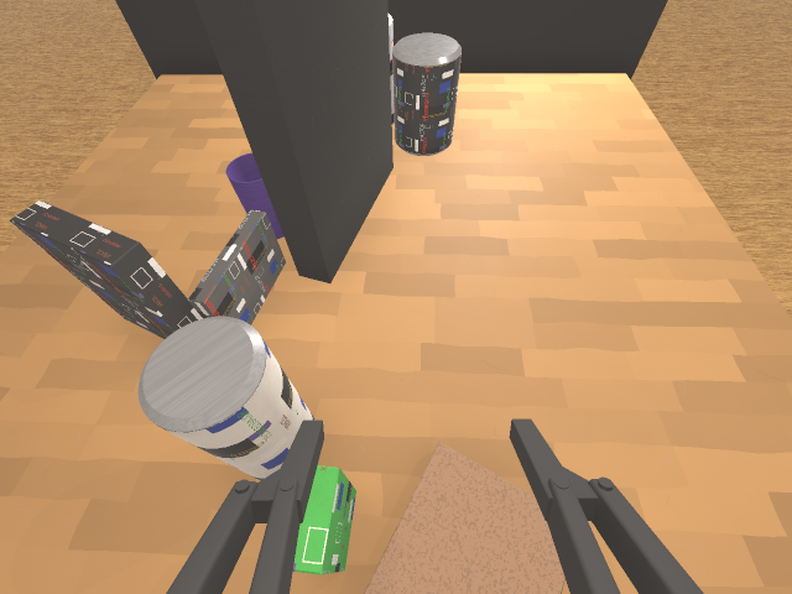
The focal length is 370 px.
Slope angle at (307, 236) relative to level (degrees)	90 deg
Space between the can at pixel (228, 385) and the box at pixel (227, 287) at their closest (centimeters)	6.8cm
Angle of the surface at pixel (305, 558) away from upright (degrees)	90 deg
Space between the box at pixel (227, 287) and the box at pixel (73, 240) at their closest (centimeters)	0.5cm
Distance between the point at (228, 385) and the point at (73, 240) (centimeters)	16.0cm
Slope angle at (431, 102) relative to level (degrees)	90 deg
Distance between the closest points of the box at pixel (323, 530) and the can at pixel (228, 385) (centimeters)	1.8cm
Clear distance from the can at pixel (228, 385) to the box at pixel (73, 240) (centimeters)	7.8cm
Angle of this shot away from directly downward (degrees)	35 deg
